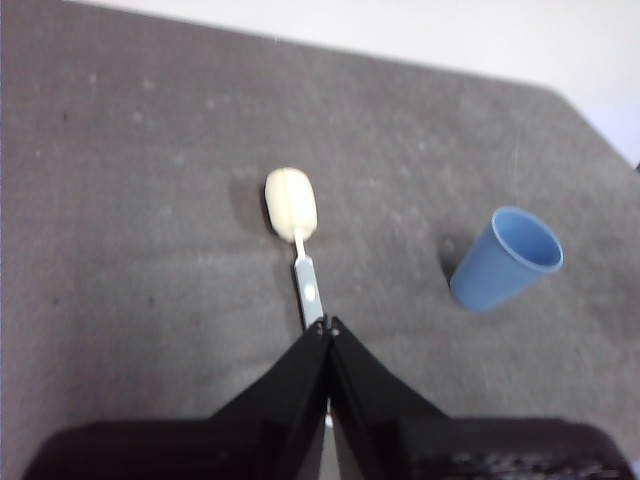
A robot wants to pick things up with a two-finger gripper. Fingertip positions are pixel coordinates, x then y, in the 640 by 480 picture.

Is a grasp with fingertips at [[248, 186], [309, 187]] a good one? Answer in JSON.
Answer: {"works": false, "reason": "off_balance"}

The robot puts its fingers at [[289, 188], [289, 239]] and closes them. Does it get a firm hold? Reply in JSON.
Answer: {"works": false, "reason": "slips"}

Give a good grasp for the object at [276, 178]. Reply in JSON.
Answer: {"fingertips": [[261, 222], [319, 213]]}

